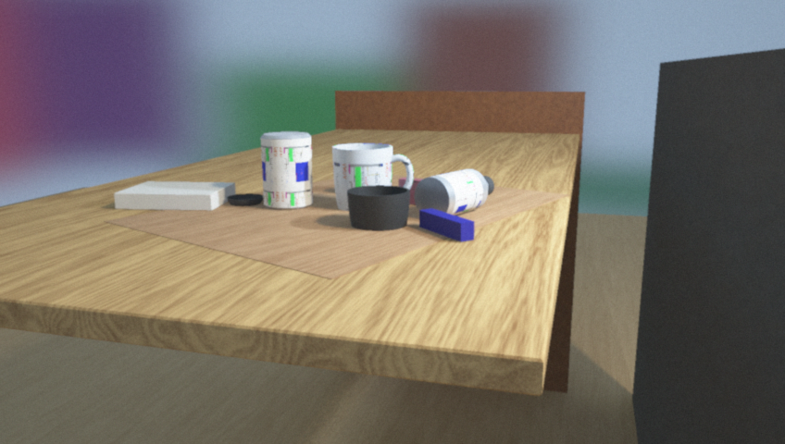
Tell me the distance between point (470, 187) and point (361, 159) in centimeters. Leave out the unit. 16.0
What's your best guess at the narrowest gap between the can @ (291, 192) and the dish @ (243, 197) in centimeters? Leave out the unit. 0.8
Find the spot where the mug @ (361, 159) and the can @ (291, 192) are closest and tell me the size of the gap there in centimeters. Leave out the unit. 3.3
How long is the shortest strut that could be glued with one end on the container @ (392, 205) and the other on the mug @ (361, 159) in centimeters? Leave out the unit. 3.8
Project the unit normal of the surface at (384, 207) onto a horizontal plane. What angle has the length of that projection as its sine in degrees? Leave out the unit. 86
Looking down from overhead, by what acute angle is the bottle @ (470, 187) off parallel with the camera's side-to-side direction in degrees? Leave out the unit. 50
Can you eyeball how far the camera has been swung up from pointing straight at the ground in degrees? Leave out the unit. 77
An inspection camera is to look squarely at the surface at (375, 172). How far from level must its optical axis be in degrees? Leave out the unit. 2
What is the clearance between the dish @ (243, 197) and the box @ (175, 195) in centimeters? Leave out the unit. 0.5
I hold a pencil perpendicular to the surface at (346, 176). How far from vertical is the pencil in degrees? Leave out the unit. 88
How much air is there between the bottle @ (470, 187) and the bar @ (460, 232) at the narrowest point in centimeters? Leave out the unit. 2.4
